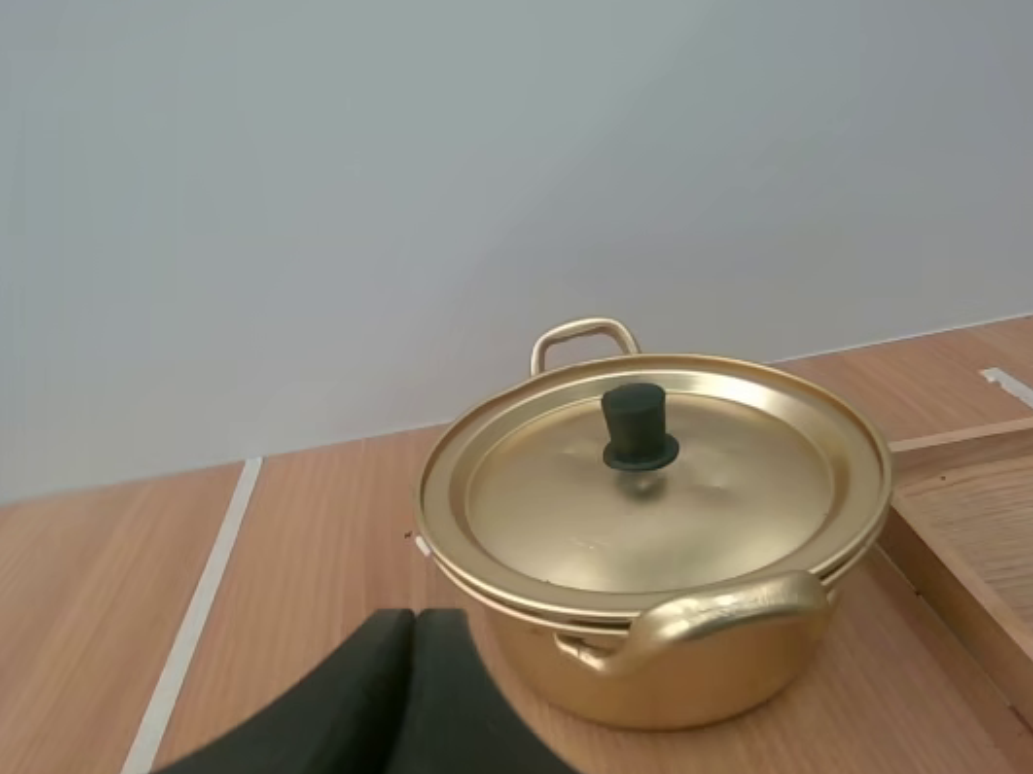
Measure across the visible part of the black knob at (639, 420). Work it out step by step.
Actual span: about 3.1 cm
Endpoints: (638, 383), (641, 469)
Span in pixels = sqrt((641 - 638)^2 + (469 - 383)^2) = 86 px
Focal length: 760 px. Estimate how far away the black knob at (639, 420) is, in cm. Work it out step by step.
Depth = focal length * actual span / span in pixels = 760 * 3.1 / 86 = 27.4 cm
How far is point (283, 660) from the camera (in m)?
0.327
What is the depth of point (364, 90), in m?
0.386
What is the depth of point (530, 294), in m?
0.454
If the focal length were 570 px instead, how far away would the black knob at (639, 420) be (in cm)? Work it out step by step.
Depth = focal length * actual span / span in pixels = 570 * 3.1 / 86 = 20.5 cm
